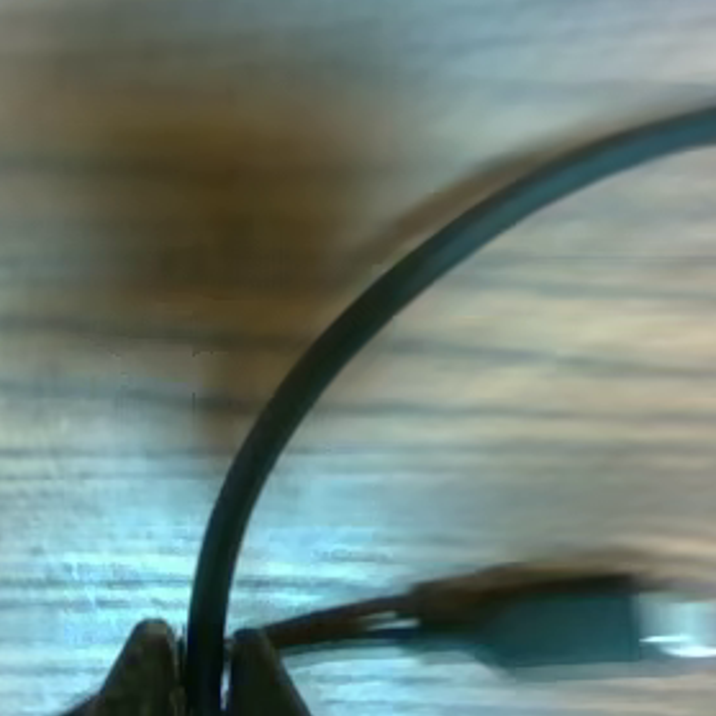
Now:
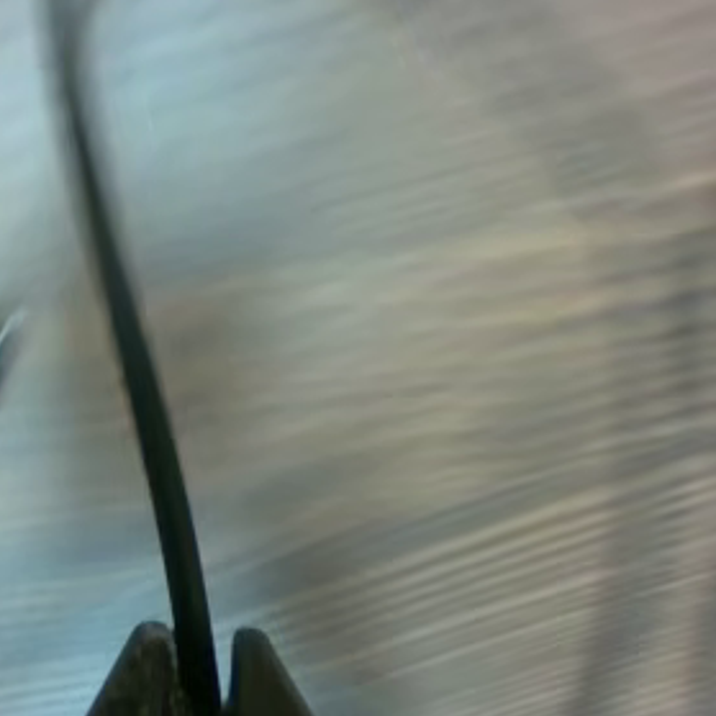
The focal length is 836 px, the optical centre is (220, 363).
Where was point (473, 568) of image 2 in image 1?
out of view
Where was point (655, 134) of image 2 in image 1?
out of view
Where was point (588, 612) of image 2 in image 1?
out of view
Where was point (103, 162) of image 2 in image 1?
out of view
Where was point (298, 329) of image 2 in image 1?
out of view
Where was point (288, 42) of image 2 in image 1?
out of view
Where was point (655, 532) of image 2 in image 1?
out of view
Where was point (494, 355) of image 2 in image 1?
out of view
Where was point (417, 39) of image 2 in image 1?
out of view
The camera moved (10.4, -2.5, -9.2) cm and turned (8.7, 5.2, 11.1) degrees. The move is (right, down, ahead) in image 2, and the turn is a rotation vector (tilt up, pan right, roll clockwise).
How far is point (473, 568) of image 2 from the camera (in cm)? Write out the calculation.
In image 1: out of view, so can't triangulate
Depth ~ 22.8 cm
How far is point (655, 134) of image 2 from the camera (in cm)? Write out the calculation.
In image 1: out of view, so can't triangulate
Depth ~ 21.5 cm
